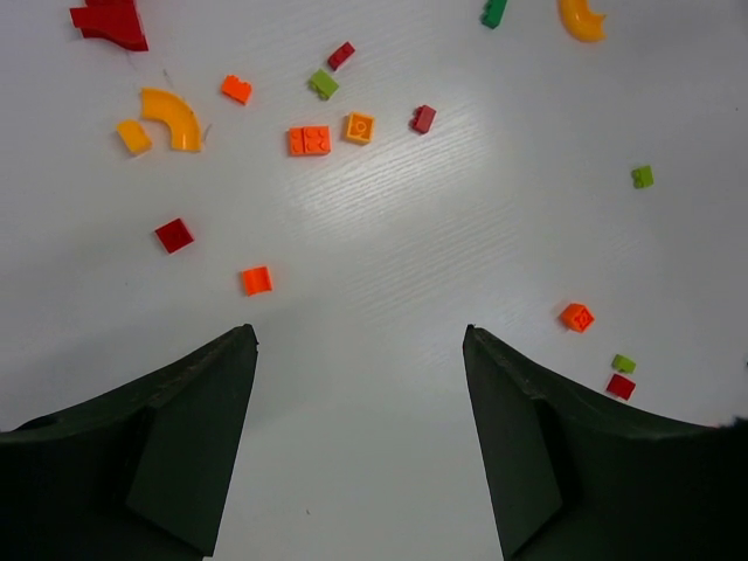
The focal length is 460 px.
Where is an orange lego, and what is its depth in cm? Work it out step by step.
Location: (577, 318)
Edge pixels: (567, 307), (587, 327)
Apparent span = √((587 − 567)² + (327 − 307)²) = 28 px
Real span ≈ 2.2 cm
Distance = focal length × real span / apparent span = 460 × 2.2 / 28 = 36.1 cm
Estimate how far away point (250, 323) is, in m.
0.294
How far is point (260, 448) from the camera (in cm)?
30.4
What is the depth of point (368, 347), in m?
0.317
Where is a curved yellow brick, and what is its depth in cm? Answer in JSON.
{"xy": [161, 105], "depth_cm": 26.1}
